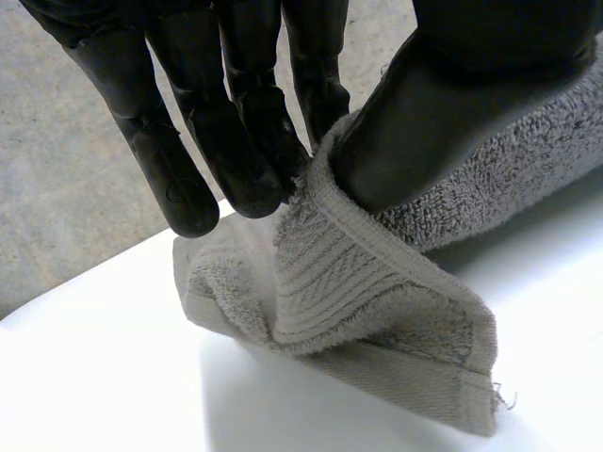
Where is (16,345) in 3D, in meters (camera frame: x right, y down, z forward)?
(-0.311, 0.126, 0.398)

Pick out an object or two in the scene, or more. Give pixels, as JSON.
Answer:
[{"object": "towel", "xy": [377, 312]}]

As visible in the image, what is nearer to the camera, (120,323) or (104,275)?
(120,323)

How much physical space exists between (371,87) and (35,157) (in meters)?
0.538

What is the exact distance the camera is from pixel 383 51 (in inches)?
25.48

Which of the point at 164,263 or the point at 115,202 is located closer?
the point at 164,263

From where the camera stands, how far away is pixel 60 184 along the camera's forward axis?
530 millimetres

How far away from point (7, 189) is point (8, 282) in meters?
0.136

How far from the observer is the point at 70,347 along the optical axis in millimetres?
332

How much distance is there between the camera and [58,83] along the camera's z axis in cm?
50.3

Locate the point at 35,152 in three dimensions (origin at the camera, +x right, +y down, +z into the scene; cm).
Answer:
(-37.3, -10.8, 51.1)

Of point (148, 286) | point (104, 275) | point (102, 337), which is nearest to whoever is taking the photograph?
point (102, 337)

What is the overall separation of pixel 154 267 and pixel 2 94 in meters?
0.319

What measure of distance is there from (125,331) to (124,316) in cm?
3.3

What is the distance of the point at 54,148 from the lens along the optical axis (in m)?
0.517

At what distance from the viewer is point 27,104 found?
1.628ft

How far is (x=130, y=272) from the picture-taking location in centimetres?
45.6

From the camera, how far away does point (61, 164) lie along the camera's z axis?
524 millimetres
